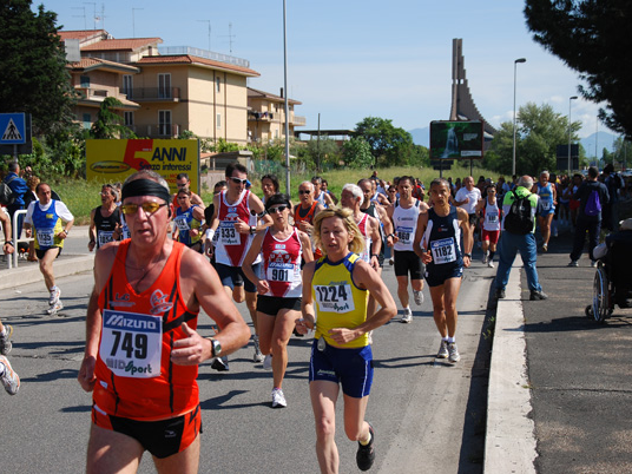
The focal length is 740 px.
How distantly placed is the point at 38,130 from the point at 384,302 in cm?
4760

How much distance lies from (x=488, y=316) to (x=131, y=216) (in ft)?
27.9

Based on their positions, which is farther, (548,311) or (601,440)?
(548,311)

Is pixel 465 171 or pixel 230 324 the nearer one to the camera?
pixel 230 324

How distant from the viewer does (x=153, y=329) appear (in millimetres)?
3148

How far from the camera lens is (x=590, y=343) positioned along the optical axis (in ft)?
26.4

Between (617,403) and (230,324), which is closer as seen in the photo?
(230,324)

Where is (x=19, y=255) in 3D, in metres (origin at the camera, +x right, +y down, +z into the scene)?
(-6.77, 0.42, 16.76)

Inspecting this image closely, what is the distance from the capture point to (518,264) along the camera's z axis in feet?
53.4

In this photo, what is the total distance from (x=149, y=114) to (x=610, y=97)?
56.7 meters

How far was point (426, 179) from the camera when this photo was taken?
199ft

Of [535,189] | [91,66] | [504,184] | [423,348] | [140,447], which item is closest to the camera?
[140,447]

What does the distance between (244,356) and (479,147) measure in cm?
3738

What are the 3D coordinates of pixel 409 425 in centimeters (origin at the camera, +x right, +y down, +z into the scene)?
(76, 152, 595)

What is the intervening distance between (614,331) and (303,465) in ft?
16.8

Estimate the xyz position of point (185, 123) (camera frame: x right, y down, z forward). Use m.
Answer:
(-13.06, -11.40, 73.75)

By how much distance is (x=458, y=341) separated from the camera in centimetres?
920

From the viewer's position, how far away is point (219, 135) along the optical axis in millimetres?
77344

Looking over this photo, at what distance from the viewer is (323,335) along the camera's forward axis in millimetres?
4727

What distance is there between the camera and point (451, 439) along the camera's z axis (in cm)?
567

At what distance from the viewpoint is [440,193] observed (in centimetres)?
804

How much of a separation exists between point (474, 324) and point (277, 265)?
451 cm

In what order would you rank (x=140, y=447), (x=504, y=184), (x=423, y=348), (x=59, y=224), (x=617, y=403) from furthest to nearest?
(x=504, y=184) > (x=59, y=224) > (x=423, y=348) > (x=617, y=403) > (x=140, y=447)
